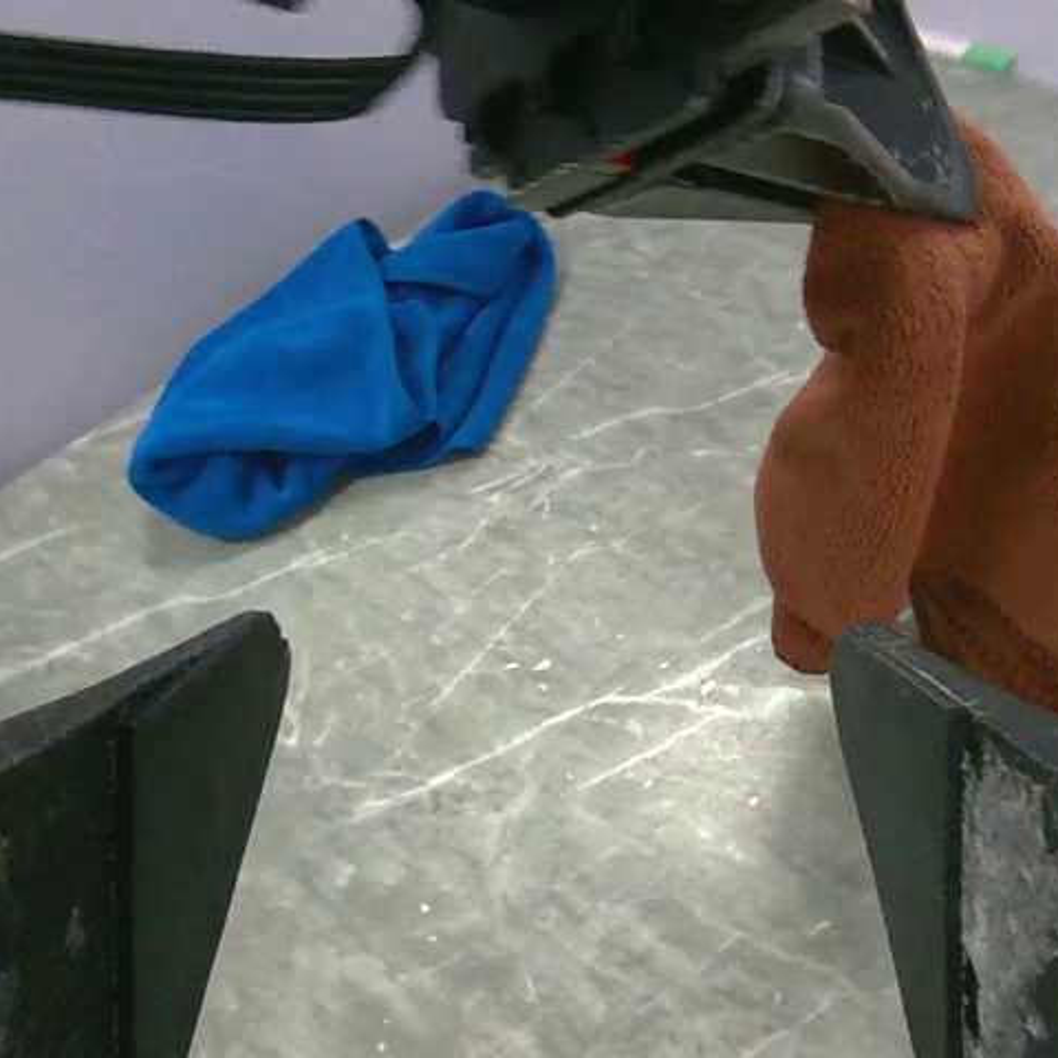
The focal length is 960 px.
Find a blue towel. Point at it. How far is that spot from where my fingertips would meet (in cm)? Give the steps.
Where the fingertips would meet: at (557, 645), depth: about 14.9 cm
Blue towel: at (360, 375), depth: about 45.6 cm
Forward = object depth - fingertip depth = 45.6 - 14.9 = 30.7 cm
Right of the fingertips: about -10.6 cm
Down from the fingertips: about -9.0 cm
Straight-line distance = sqrt(forward^2 + right^2 + down^2) = sqrt(30.7^2 + (-10.6)^2 + (-9.0)^2) = 33.7 cm
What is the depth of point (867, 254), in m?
0.183
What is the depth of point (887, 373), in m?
0.194
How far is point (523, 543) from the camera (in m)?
0.430
